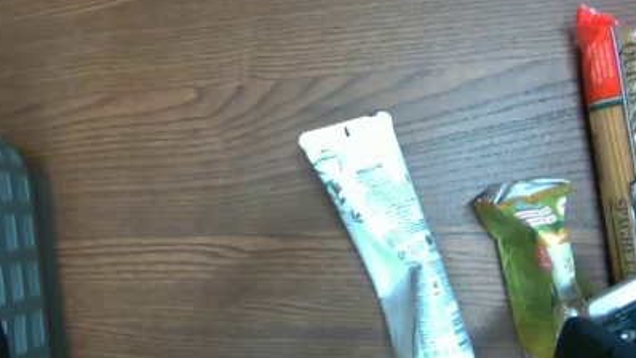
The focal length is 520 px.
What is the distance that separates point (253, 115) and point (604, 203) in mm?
260

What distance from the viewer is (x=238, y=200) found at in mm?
413

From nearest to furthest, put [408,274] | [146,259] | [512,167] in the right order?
[408,274], [512,167], [146,259]

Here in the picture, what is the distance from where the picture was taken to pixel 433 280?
0.34 meters

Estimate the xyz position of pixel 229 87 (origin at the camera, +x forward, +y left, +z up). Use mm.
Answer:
(421, 74, 76)

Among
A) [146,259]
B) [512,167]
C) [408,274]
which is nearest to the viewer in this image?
[408,274]

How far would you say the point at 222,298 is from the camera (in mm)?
409

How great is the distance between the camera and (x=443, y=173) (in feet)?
1.30

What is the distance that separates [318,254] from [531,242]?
14.9 cm

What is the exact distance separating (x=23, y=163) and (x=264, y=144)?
0.637ft

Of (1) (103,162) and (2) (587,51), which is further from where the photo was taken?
(1) (103,162)

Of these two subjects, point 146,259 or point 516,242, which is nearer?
point 516,242

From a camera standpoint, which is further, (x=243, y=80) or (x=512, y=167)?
(x=243, y=80)

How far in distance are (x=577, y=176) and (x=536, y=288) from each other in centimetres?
9.4

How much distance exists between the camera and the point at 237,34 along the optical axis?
424 mm

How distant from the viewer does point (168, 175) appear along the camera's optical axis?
422mm

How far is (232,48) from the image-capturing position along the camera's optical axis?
0.42 meters

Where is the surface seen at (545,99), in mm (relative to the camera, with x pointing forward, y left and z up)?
(390, -164, 58)

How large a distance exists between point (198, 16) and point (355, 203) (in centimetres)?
21.1

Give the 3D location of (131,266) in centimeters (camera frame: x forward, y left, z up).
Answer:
(42.0, 15.5, -7.2)

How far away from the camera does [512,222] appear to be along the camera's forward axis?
343 millimetres

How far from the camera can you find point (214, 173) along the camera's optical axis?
0.42m

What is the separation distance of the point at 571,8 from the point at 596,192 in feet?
0.44
